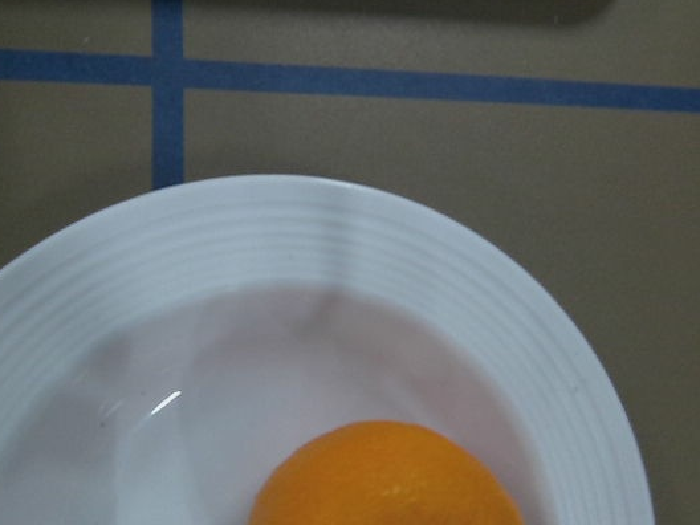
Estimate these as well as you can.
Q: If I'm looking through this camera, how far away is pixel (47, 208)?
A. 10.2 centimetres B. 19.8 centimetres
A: B
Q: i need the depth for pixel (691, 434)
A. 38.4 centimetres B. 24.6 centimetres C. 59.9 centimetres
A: B
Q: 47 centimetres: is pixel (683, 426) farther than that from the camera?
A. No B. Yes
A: A
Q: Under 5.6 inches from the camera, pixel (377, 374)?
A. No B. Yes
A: A
